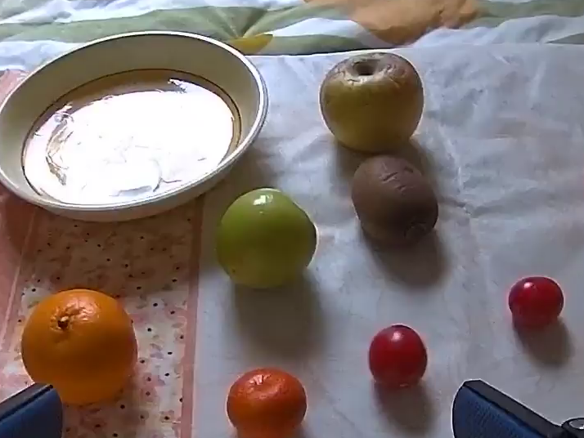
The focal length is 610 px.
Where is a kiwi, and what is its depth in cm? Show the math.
Pixel: (395, 199)
Edges: (379, 155), (410, 247)
Span in pixels = √((410 − 379)² + (247 − 155)²) = 97 px
True span ≈ 6.2 cm
Distance from the camera = focal length × true span ÷ span in pixels = 610 × 6.2 ÷ 97 = 39.0 cm
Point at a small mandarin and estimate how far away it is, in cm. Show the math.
Pixel: (267, 406)
Edges: (226, 407), (306, 407)
Span in pixels = 306 − 226 = 80 px
True span ≈ 3.9 cm
Distance from the camera = focal length × true span ÷ span in pixels = 610 × 3.9 ÷ 80 = 29.7 cm
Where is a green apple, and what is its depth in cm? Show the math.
Pixel: (267, 236)
Edges: (228, 205), (299, 277)
Span in pixels = √((299 − 228)² + (277 − 205)²) = 101 px
True span ≈ 5.7 cm
Distance from the camera = focal length × true span ÷ span in pixels = 610 × 5.7 ÷ 101 = 34.4 cm
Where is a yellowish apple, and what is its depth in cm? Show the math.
Pixel: (373, 101)
Edges: (319, 103), (424, 103)
Span in pixels = 424 − 319 = 105 px
True span ≈ 7.3 cm
Distance from the camera = focal length × true span ÷ span in pixels = 610 × 7.3 ÷ 105 = 42.4 cm
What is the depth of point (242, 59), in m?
0.449
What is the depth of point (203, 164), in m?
0.419
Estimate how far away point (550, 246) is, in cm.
37.4
